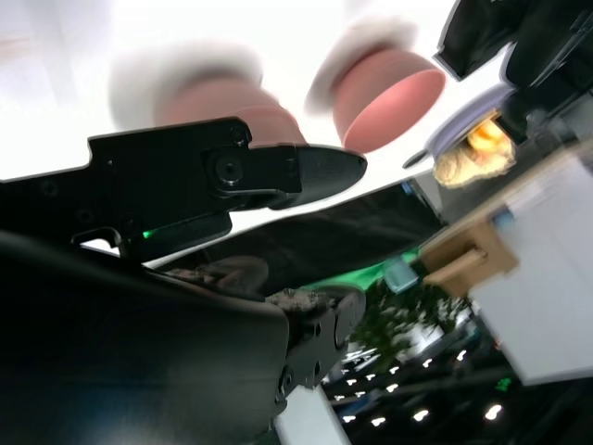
Where along the depth axis is the point at (x=103, y=73), counting from the camera?
=> 0.243 m.
Measure how far the point at (x=497, y=44) and the point at (x=103, y=73) are from each other.
=> 0.254 m.
I want to know how far the point at (x=140, y=31) is from the camera.
=> 0.228 m.
How much more distant than the point at (x=497, y=44) is the point at (x=331, y=424)?
=> 1.639 m.
What's the distance from my viewpoint to the point at (x=86, y=428)?
=> 0.055 m.
Looking at this photo, what's the depth of the point at (x=486, y=381)?
=> 3.660 m.
does the point at (x=426, y=232) sit further than 2 m away from the lens
=> No.
What's the as-the-crow-flies distance from the point at (x=86, y=428) to the point at (x=331, y=424)?
=> 2.068 m.
